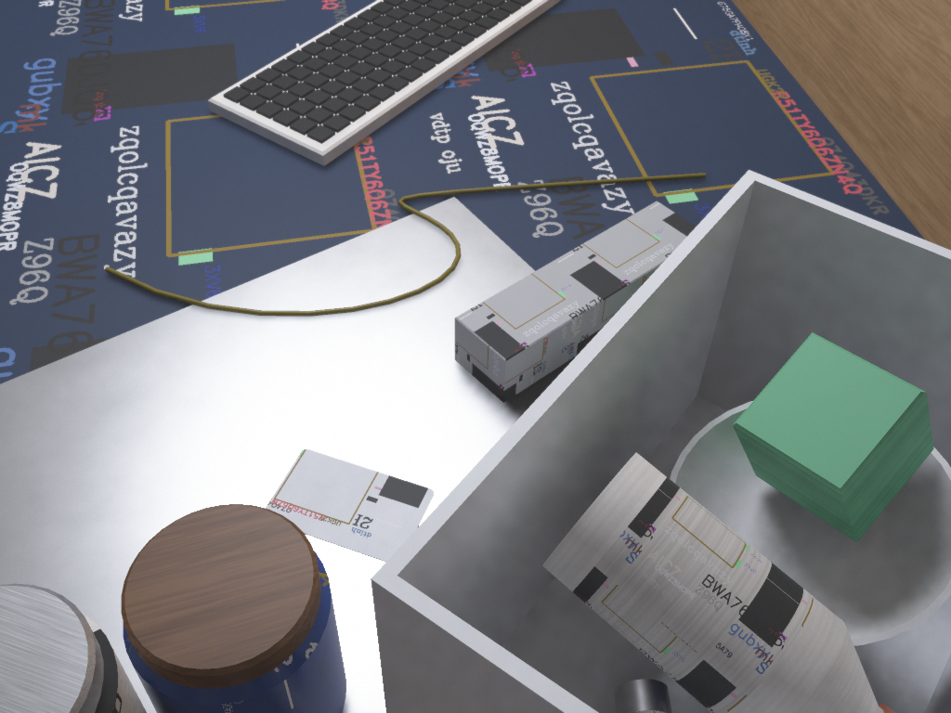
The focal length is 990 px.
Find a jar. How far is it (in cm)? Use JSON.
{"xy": [233, 616], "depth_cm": 40.1}
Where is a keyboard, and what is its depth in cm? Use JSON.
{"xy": [368, 71], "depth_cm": 86.5}
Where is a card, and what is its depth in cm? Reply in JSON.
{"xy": [350, 504], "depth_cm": 57.1}
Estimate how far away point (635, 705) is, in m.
0.46
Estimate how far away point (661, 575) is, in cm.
35.8
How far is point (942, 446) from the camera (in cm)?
53.6
